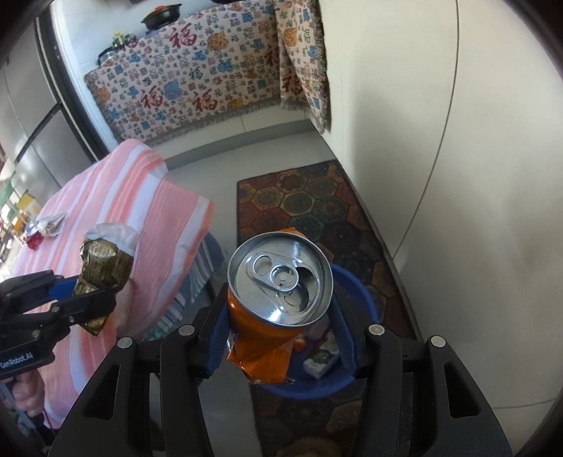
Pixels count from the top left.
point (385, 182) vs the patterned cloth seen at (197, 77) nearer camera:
Point (385, 182)
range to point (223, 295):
105 mm
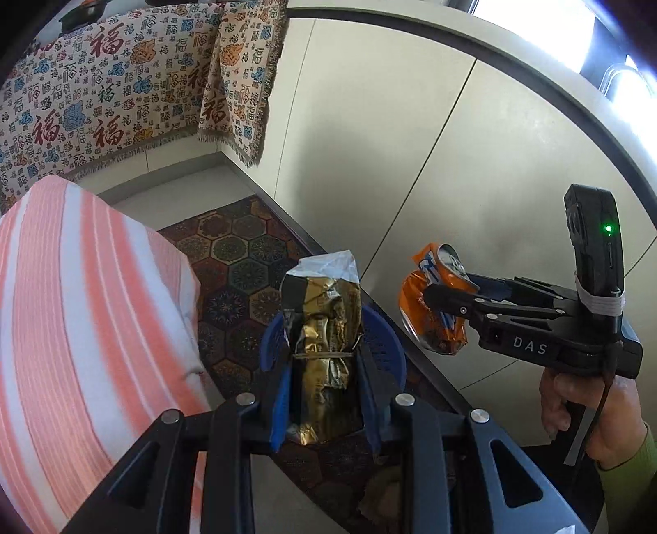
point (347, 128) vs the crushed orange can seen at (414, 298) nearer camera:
The crushed orange can seen at (414, 298)
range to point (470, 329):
486 mm
